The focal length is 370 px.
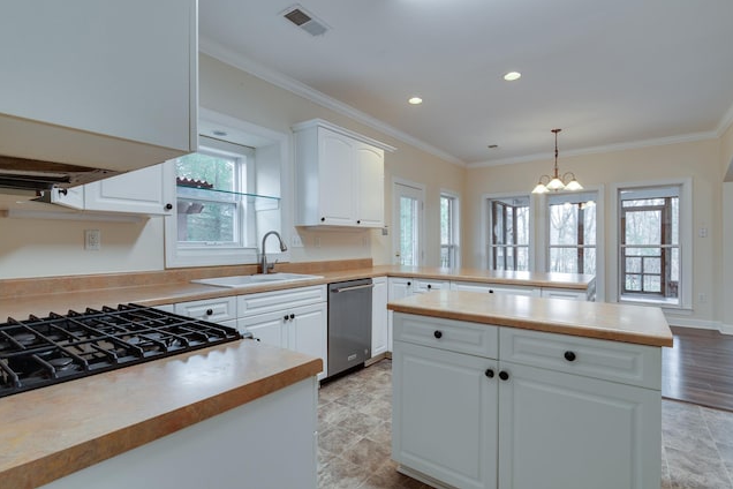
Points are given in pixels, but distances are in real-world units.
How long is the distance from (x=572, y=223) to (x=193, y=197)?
5.56 m

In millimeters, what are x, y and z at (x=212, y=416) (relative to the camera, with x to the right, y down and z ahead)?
(-292, 327, 697)

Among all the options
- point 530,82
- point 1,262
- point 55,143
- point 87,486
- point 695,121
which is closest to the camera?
point 87,486

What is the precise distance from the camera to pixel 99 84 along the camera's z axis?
0.63 metres

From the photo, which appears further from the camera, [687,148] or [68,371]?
[687,148]

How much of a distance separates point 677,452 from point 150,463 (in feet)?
8.93

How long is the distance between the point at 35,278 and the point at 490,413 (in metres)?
2.37

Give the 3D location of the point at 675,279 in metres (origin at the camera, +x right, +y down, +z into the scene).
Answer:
(4.41, 0.50, 5.22)

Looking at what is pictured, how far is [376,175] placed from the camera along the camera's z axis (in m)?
3.87

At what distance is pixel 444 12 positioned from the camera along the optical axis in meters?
2.32

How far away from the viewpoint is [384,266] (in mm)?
4332

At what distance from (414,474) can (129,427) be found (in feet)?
5.30

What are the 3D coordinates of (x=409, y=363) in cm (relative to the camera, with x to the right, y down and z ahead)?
(21, 57, 177)

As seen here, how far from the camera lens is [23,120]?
0.56 m

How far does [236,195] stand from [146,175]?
1.01 m

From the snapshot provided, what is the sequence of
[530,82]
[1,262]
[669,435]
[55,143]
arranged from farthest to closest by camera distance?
[530,82] → [669,435] → [1,262] → [55,143]

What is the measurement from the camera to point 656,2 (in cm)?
226

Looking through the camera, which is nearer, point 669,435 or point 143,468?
point 143,468

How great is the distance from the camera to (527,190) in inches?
243

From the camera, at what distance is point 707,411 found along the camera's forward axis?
257cm

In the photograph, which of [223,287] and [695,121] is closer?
[223,287]

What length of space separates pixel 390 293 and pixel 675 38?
9.70 feet

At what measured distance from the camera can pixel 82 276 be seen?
82.9 inches
